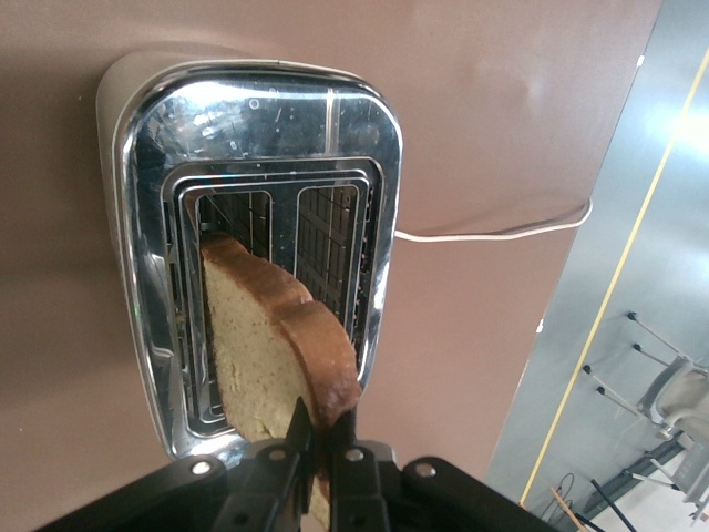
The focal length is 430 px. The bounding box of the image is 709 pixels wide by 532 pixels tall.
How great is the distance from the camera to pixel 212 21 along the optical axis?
1.075ft

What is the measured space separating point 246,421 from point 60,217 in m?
0.236

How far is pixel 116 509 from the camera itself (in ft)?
0.312

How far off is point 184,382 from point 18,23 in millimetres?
255

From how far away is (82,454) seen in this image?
42.7 cm

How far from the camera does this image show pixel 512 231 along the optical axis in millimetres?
634

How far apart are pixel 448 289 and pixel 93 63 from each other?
1.576 ft

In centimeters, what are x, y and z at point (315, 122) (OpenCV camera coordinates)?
(-2.1, -7.2, 21.2)

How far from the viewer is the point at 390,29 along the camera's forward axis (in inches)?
15.91

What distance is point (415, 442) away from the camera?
2.464 feet

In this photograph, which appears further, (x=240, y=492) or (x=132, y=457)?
(x=132, y=457)

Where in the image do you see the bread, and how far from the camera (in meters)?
[260,344], 0.171 meters

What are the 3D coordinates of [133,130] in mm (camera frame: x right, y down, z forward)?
(-93, -57, 177)

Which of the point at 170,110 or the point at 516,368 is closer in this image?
the point at 170,110

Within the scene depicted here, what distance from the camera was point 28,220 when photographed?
1.051 ft

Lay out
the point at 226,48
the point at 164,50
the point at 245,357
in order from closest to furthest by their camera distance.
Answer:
1. the point at 245,357
2. the point at 164,50
3. the point at 226,48

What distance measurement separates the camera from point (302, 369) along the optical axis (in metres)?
0.138

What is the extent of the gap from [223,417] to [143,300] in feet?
0.314
